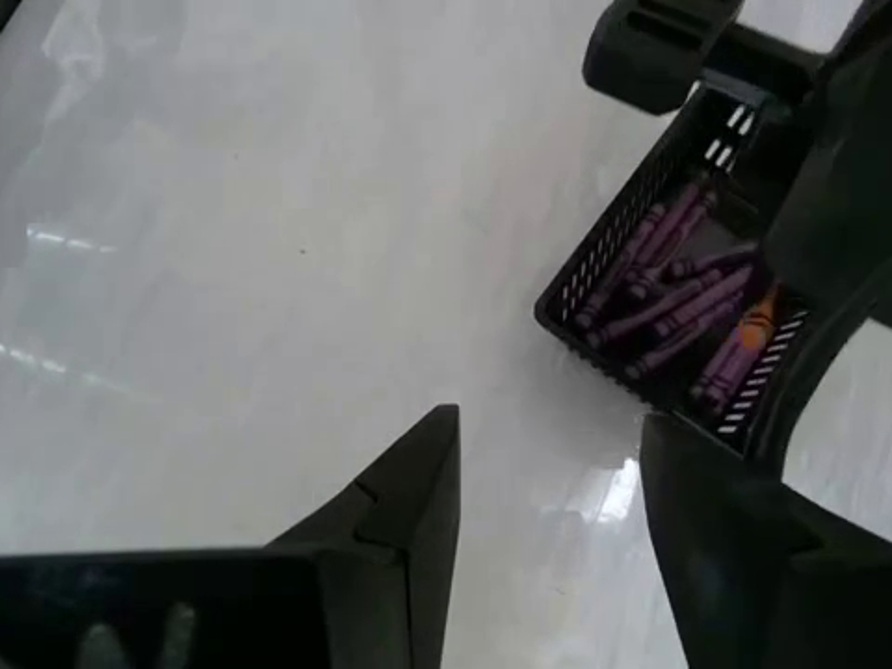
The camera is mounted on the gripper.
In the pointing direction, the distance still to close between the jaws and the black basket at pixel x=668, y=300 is 19.6 centimeters.
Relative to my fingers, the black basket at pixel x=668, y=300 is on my right.
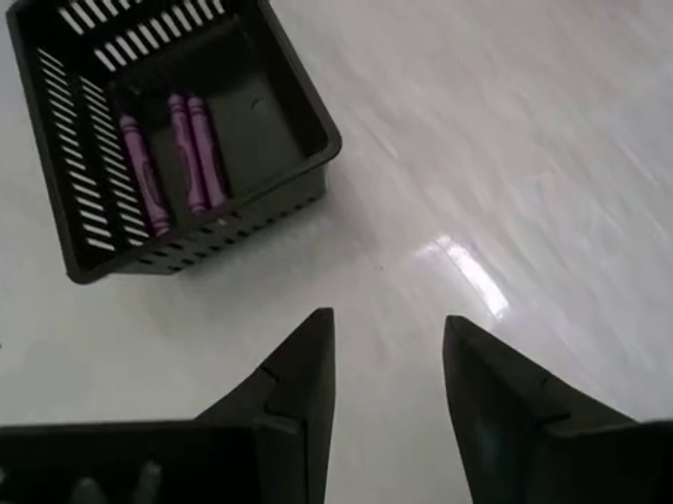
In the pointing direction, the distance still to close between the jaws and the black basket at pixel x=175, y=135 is 15.1 centimeters.
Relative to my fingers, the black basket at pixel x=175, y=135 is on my left.
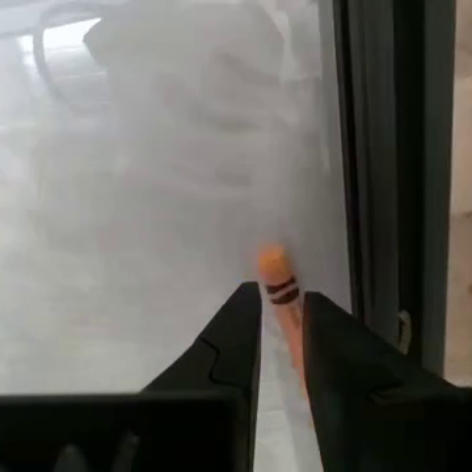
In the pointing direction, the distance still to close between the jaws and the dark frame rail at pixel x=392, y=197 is 0.5 centimeters.
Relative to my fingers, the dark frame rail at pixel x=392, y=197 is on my right.
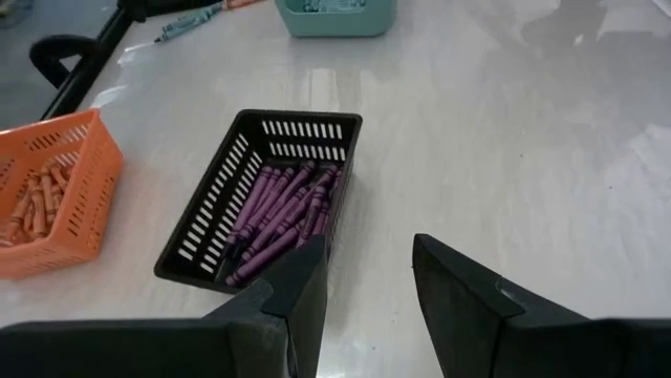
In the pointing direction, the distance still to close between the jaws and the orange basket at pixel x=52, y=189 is 22.1 centimeters.
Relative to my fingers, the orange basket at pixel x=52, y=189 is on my left.
